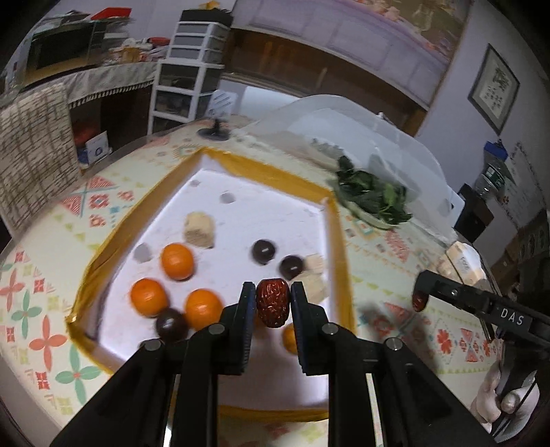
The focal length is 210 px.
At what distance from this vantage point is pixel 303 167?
482 mm

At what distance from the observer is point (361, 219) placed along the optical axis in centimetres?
40.3

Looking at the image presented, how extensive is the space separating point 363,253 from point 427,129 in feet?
4.879

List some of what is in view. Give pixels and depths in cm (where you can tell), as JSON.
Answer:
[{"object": "yellow-rimmed white tray", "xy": [339, 248], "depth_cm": 25.9}, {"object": "wrinkled red date", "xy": [272, 307], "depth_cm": 11.4}, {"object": "translucent mesh food cover", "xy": [361, 134]}, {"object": "tissue pack", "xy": [466, 260]}]

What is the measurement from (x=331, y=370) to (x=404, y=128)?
5.765ft

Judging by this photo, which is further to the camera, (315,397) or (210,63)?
(210,63)

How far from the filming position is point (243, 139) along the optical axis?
1.544ft

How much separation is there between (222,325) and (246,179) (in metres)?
0.291

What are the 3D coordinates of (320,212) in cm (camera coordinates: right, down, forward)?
(8.1, -3.6, 35.5)

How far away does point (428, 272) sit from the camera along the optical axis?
13.5 centimetres

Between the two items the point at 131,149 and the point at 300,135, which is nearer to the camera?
the point at 131,149

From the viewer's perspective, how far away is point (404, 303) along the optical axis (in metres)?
0.275

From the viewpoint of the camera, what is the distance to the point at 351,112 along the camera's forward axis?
19.73 inches

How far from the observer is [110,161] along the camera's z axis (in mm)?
279

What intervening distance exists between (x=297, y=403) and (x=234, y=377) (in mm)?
61

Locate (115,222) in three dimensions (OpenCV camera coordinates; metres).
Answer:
(-0.194, -0.013, 0.206)

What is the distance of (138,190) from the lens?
25.5 centimetres

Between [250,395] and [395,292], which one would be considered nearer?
[250,395]
